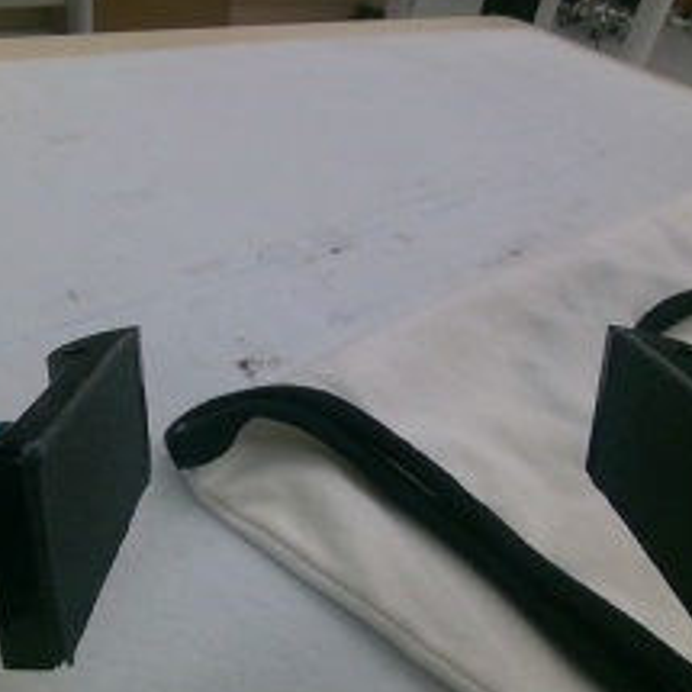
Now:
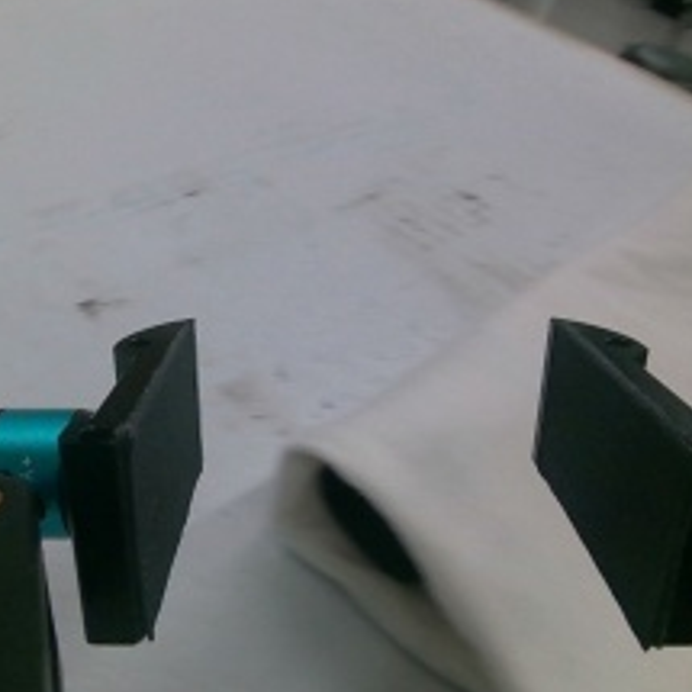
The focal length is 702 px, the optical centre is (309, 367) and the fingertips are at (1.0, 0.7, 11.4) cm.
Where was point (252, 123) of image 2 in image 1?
[388, 180]
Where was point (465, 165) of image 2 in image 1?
[603, 219]
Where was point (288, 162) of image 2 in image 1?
[426, 218]
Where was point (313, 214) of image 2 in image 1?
[458, 270]
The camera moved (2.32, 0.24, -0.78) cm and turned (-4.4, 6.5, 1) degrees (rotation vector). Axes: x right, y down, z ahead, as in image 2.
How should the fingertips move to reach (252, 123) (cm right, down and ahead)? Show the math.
Match in image 1: (388, 180)
Lens distortion: small
Corrected for the turn = (388, 180) rotated by (4.4, -6.5, -1) degrees = (305, 122)
Parallax in x = 305 − 252 = 53 px
Pixels from centre = 305 − 309 = -4 px
Depth = (focal length × move right − pixels from centre × move ahead) ÷ parallax = (702 × 2.32 − (-4) × (-0.78)) ÷ 53 = (1628.64 − 3.12) ÷ 53 = 1625.52 ÷ 53 = 30.7 cm
Right of the camera = (x − centre x) × depth ÷ focal length = (252 − 309) × 30.7 ÷ 702 = -2.5 cm
Down from the camera = (y − centre y) × depth ÷ focal length = (123 − 367) × 30.7 ÷ 702 = -10.7 cm
Offset = (right, down, depth) − fingertips = (-2.5, -10.7, 30.7) − (1.0, 0.7, 11.4) = (-3.5, -11.4, 19.3) cm
If I closed now, would that point be between the fingertips? no
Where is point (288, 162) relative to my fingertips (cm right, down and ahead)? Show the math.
Match in image 1: (426, 218)
Lens distortion: small
Corrected for the turn = (426, 218) rotated by (4.4, -6.5, -1) degrees = (344, 161)
Parallax in x = 344 − 288 = 56 px
Pixels from centre = 344 − 309 = 35 px
Depth = (focal length × move right − pixels from centre × move ahead) ÷ parallax = (702 × 2.32 − 35 × (-0.78)) ÷ 56 = (1628.64 − (-27.3)) ÷ 56 = 1655.94 ÷ 56 = 29.6 cm
Right of the camera = (x − centre x) × depth ÷ focal length = (288 − 309) × 29.6 ÷ 702 = -0.9 cm
Down from the camera = (y − centre y) × depth ÷ focal length = (162 − 367) × 29.6 ÷ 702 = -8.6 cm
Offset = (right, down, depth) − fingertips = (-0.9, -8.6, 29.6) − (1.0, 0.7, 11.4) = (-1.9, -9.3, 18.2) cm
If I closed now, would that point be between the fingertips? no
